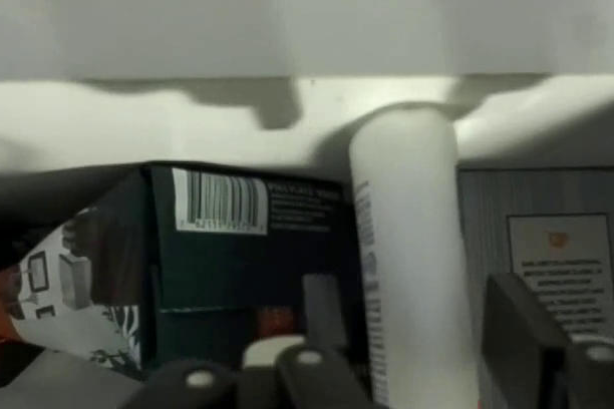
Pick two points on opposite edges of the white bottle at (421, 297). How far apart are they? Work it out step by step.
Actual size ≈ 2.8 cm
Endpoints: (365, 303), (468, 293)
Apparent size = sqrt((468 - 365)^2 + (303 - 293)^2) = 103 px
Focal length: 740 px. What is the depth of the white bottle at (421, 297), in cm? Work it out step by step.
Distance from the camera = focal length * actual size / apparent size = 740 * 2.8 / 103 = 20.1 cm
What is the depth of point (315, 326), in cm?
14.1
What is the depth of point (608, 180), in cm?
27.0
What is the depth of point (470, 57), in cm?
15.2
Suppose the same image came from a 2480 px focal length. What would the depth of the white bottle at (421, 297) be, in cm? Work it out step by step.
Distance from the camera = focal length * actual size / apparent size = 2480 * 2.8 / 103 = 67.4 cm
